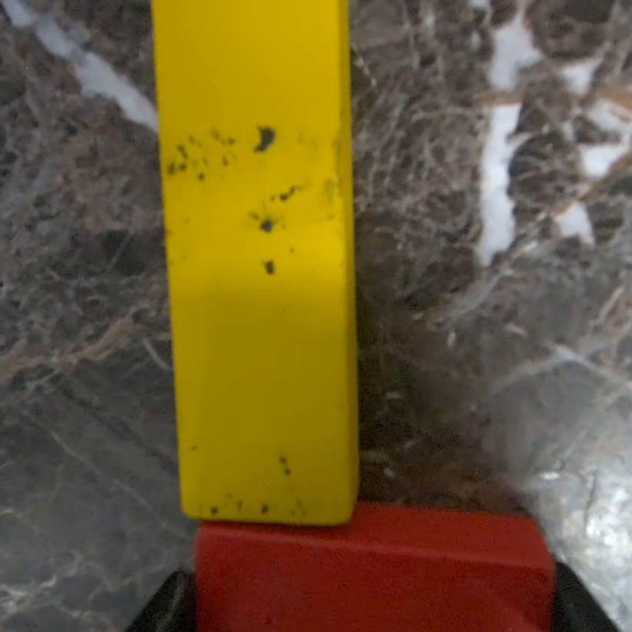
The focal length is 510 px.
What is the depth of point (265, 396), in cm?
8.4
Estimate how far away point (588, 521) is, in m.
0.09
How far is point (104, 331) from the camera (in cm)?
10.2
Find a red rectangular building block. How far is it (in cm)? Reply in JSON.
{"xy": [391, 615], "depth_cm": 8.4}
